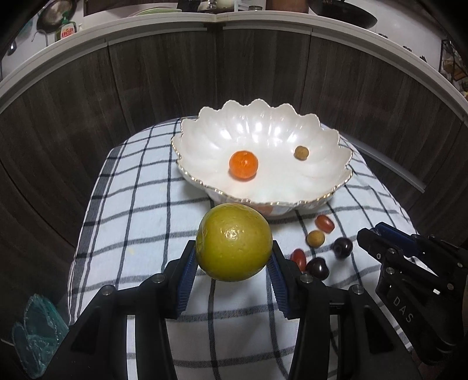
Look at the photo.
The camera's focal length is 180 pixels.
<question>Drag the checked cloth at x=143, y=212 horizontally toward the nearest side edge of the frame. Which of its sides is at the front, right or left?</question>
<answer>left</answer>
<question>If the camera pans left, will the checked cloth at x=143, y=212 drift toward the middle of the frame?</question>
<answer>yes</answer>
